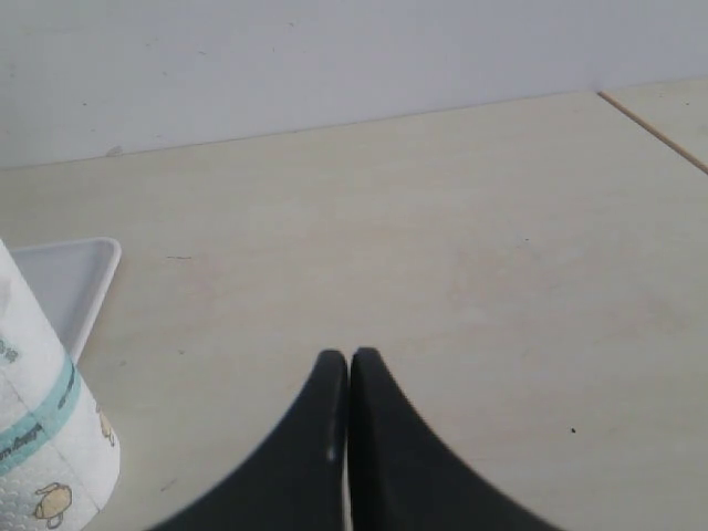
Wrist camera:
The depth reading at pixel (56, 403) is 260 millimetres.
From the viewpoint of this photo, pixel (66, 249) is 499 millimetres away.
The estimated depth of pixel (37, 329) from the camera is 250 millimetres.
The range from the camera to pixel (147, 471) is 308 millimetres.
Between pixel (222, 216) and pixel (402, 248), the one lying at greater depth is pixel (222, 216).
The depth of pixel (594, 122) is 620 millimetres.
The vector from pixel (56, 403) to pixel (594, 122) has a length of 587 millimetres.
